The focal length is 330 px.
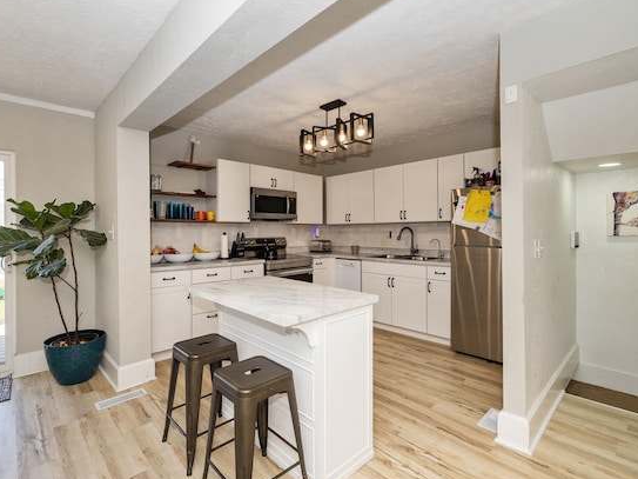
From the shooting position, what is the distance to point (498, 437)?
6.82ft

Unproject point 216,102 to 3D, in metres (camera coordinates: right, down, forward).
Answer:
(-1.00, -1.33, 3.14)

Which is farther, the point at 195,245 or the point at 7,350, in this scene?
the point at 195,245

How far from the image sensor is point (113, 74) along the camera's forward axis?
97.4 inches

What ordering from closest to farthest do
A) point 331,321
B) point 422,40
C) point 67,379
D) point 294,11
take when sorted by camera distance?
1. point 294,11
2. point 331,321
3. point 422,40
4. point 67,379

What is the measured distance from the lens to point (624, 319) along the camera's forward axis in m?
2.92

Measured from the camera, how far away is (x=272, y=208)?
4.46m

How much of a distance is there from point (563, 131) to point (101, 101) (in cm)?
382

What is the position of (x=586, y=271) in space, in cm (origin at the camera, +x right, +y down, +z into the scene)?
(242, 29, 309)

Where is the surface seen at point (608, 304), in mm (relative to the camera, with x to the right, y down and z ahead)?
(2539, 567, 3009)

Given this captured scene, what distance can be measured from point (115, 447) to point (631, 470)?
292cm

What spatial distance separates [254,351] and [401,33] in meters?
2.15

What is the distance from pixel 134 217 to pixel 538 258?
3.10 meters

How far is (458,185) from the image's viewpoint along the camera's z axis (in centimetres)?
390

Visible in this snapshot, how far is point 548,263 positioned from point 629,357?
1.43 meters

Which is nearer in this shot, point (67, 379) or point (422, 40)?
point (422, 40)

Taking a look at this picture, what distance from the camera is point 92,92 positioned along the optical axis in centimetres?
277

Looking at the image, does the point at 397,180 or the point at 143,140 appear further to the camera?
the point at 397,180

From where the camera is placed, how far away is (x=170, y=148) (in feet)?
12.7

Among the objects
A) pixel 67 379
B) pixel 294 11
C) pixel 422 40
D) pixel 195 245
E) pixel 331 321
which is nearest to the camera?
pixel 294 11

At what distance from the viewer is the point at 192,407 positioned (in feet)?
5.82

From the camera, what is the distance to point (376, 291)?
430 cm

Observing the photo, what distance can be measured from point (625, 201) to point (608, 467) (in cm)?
210
